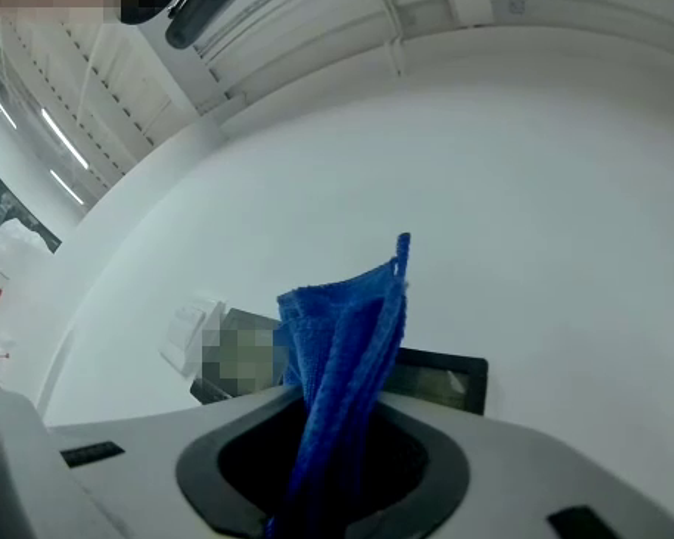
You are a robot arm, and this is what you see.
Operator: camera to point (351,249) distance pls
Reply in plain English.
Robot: The camera's distance to point (351,249) comes out to 7.6 inches.
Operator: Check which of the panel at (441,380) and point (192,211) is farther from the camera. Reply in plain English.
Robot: Comparing how far the panel at (441,380) and point (192,211) are from the camera, the farther is point (192,211).
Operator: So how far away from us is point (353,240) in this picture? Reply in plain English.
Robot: Seen from the camera, point (353,240) lies at a depth of 7.8 inches.
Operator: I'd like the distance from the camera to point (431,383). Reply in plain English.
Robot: Point (431,383) has a depth from the camera of 3.8 inches.
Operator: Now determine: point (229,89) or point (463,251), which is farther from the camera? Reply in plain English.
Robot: Of the two, point (229,89) and point (463,251), the farther is point (229,89).
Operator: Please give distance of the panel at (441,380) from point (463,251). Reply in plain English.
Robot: The real-world distance between the panel at (441,380) and point (463,251) is approximately 3.5 inches.
